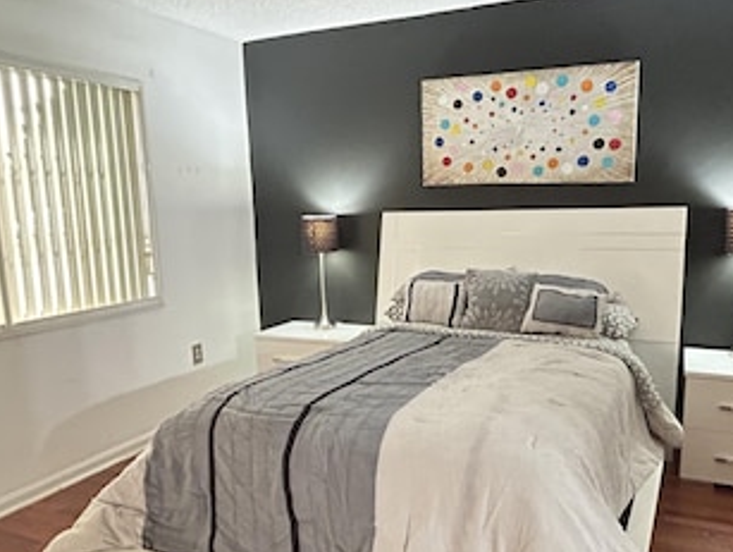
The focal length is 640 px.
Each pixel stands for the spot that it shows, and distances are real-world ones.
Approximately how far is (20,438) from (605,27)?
3.43 meters

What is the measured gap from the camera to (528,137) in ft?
11.3

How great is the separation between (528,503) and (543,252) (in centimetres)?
209

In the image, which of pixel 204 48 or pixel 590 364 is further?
pixel 204 48

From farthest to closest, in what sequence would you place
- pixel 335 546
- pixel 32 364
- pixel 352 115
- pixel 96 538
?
pixel 352 115
pixel 32 364
pixel 96 538
pixel 335 546

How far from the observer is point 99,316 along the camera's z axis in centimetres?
335

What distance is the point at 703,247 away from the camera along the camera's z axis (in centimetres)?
308

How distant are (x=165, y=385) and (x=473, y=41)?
2.63 meters

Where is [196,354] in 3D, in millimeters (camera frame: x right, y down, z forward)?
(-1035, 505, 3994)

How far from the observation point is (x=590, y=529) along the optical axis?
1.44m

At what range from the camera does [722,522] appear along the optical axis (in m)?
2.44

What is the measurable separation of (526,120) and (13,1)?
248cm

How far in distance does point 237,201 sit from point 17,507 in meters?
2.20

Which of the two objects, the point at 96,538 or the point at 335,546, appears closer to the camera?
the point at 335,546

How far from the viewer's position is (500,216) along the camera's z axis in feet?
11.4

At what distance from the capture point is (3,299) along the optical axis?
9.55ft

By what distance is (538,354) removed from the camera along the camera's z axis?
2.47m

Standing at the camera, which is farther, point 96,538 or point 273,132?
point 273,132

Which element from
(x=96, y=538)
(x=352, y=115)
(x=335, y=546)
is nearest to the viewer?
(x=335, y=546)

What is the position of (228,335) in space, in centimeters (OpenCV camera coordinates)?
(-90, 41, 425)

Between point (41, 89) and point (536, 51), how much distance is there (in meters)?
2.45

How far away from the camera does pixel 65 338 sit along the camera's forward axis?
10.5 ft

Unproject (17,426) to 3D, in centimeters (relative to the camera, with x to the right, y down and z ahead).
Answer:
(-156, 69, 295)
